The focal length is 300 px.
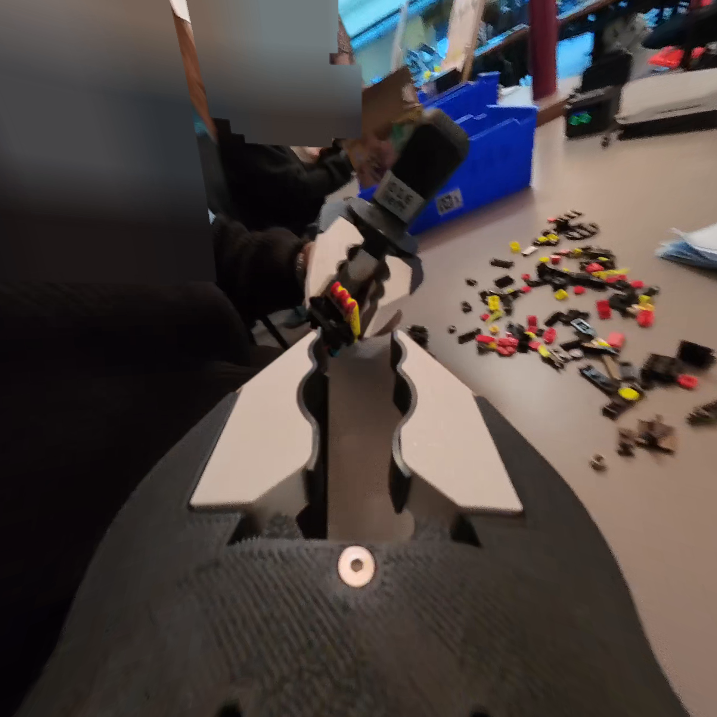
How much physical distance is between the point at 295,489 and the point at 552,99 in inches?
40.65

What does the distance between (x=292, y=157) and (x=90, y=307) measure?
0.993 meters

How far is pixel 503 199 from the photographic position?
0.497m

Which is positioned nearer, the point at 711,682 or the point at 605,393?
the point at 711,682

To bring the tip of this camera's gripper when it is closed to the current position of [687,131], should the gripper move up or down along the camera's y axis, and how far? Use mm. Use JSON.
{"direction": "up", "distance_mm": 298}

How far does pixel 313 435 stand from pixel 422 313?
0.303 m

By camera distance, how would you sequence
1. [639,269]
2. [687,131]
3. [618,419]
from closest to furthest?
[618,419] → [639,269] → [687,131]

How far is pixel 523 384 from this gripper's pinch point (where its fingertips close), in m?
0.157

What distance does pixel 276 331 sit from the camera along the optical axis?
3.462 feet

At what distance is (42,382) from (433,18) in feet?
21.960

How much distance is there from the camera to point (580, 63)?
280.5 cm

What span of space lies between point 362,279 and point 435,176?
0.098 metres

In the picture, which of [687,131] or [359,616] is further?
[687,131]

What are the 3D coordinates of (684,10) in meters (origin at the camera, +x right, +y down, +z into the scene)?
(2.036, -2.171, 1.877)

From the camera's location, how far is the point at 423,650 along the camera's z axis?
0.135 ft

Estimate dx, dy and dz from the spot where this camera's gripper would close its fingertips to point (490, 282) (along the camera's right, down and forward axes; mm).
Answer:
(153, -74, 196)

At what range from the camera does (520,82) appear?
132.04 inches

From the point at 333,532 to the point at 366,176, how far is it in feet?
1.899

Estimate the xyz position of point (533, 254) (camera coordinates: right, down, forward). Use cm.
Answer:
(20.6, -12.3, 35.4)

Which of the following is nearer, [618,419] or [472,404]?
[472,404]

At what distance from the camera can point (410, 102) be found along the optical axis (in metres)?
0.518

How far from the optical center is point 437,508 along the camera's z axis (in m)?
0.067

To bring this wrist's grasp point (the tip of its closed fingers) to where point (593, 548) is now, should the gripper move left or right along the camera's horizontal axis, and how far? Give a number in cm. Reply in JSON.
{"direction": "right", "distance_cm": 4.4}

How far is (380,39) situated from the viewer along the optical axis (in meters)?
4.685

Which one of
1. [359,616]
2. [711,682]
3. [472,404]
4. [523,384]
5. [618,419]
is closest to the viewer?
[359,616]

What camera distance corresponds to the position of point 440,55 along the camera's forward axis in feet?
13.459

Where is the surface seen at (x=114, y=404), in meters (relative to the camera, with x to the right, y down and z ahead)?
(-0.148, 0.028, 0.182)
